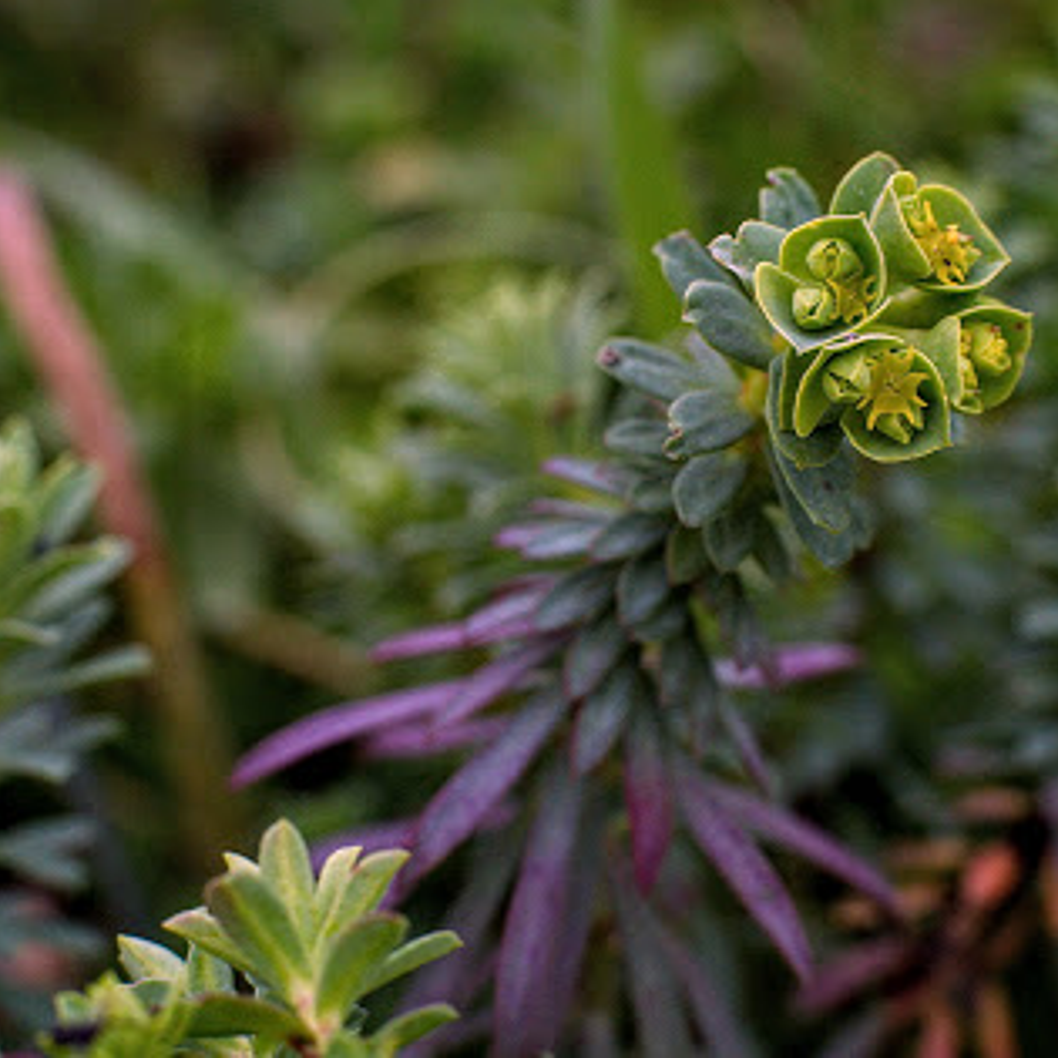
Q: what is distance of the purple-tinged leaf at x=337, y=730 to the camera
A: 15.0 centimetres
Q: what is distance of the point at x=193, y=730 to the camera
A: 20.1 centimetres
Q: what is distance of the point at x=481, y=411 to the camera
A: 17.3 centimetres
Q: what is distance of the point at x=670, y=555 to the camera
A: 13.8 centimetres
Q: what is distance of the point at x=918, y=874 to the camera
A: 17.8 centimetres
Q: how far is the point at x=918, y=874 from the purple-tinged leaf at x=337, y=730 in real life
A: 5.3 centimetres
